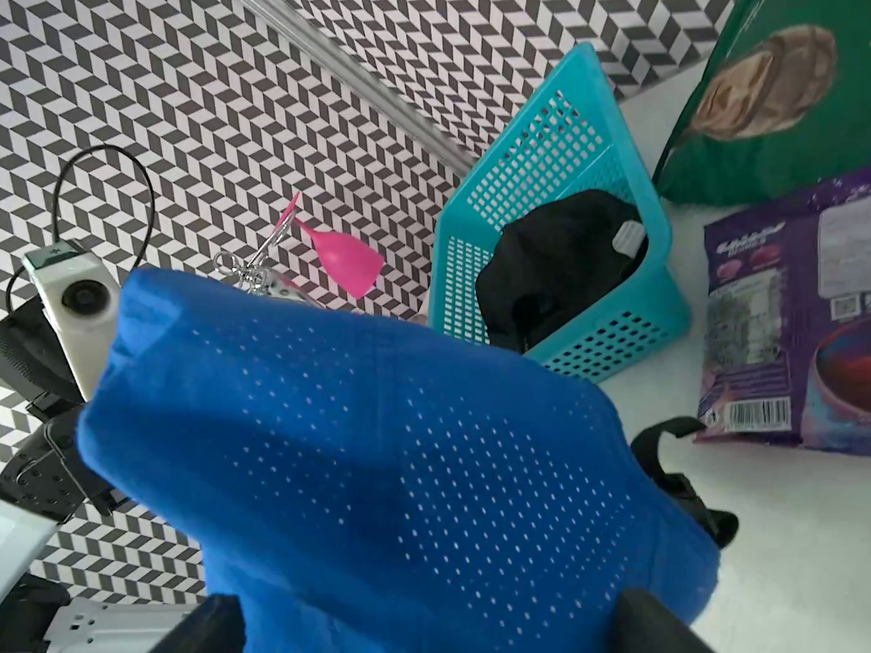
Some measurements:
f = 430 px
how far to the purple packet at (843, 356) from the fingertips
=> 27.6 cm
